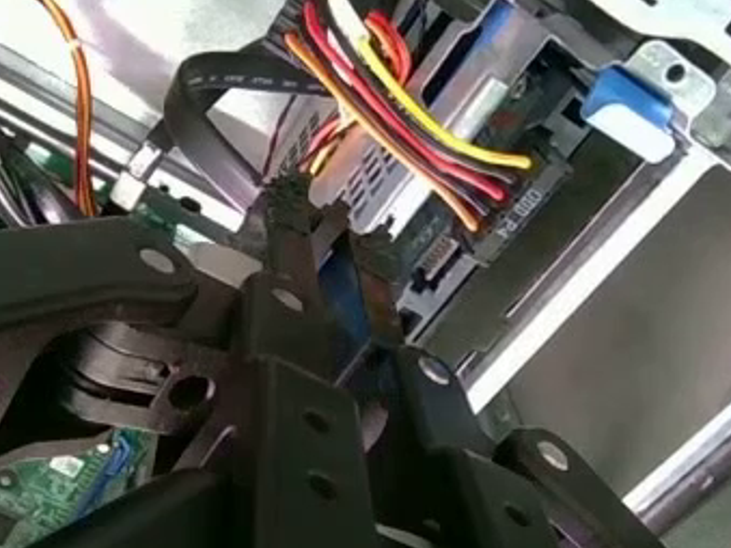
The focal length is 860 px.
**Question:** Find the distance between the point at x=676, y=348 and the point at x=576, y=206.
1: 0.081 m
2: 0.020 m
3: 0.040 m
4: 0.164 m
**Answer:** 1

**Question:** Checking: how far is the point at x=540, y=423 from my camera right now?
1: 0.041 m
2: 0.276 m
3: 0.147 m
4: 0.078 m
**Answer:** 2

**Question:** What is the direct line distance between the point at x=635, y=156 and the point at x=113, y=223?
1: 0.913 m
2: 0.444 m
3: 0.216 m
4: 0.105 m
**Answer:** 4

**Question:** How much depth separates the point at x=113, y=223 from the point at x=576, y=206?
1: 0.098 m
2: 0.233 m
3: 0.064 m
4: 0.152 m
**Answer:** 3

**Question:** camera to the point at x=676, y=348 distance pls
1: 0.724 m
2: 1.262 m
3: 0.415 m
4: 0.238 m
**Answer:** 4

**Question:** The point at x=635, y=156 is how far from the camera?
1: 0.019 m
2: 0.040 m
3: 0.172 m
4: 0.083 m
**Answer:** 3

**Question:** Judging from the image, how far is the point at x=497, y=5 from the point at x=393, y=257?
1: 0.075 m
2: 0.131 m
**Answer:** 1

